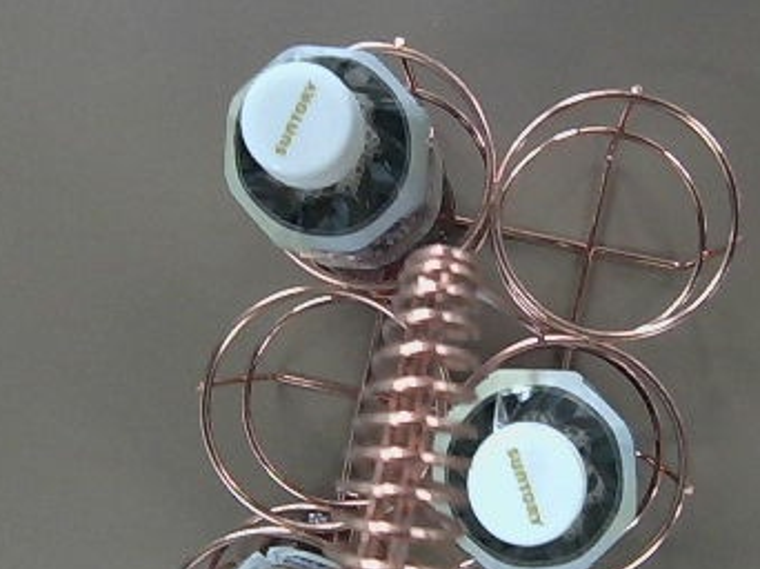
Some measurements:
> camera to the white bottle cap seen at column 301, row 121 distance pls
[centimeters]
26.3 cm
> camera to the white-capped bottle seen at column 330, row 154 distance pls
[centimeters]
26.6 cm
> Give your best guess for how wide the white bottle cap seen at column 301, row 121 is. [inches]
1.3 in
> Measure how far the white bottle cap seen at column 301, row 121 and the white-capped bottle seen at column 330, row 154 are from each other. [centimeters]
1.1 cm
